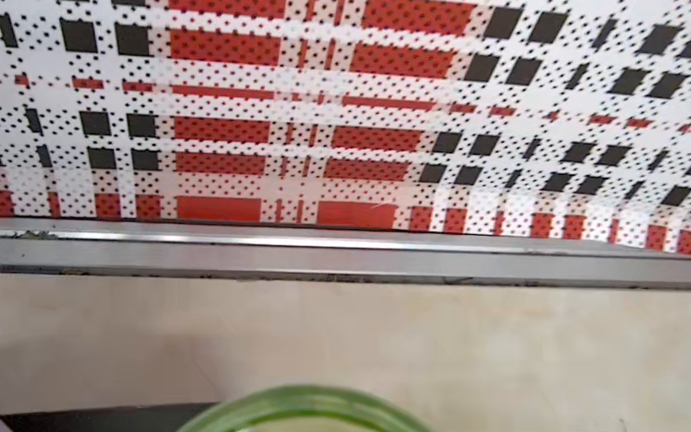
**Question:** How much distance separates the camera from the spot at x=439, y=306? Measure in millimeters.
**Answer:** Approximately 430mm.

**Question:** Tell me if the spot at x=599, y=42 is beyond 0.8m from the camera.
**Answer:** No.

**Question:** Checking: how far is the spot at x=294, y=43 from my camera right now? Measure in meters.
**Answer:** Approximately 0.353m.

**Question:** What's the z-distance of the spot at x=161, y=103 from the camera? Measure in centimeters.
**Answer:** Approximately 37.5cm.

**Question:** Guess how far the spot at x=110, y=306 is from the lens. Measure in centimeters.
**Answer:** Approximately 37.3cm.

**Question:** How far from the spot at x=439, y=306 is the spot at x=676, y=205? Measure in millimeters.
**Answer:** Approximately 247mm.

